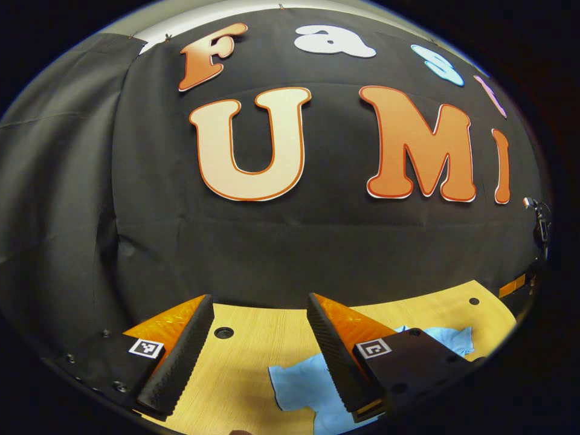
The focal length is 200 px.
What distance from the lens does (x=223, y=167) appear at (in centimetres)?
45.7

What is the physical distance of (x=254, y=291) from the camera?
54.0cm

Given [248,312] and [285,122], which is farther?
[248,312]

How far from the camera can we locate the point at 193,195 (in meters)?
0.496

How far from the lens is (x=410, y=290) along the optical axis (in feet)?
1.575

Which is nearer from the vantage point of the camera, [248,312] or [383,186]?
[383,186]

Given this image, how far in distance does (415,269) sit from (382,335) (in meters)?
0.490

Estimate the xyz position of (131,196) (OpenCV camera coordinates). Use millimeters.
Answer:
(-463, -78, 430)

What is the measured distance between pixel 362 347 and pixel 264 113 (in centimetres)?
49.4

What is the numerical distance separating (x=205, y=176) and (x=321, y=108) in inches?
14.05

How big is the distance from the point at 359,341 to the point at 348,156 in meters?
0.398

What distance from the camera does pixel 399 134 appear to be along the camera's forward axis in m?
0.349

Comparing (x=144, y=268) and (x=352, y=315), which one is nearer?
(x=352, y=315)

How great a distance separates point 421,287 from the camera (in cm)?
47.1

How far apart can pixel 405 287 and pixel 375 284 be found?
0.356 ft

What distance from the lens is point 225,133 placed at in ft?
1.425

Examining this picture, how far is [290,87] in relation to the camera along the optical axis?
368 millimetres

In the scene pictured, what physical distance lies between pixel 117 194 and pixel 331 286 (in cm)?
70.7

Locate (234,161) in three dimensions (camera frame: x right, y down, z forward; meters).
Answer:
(-0.134, -0.161, 0.449)

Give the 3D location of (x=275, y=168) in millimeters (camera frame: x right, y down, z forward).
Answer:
(-32, -128, 430)

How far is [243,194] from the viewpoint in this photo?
18.20 inches
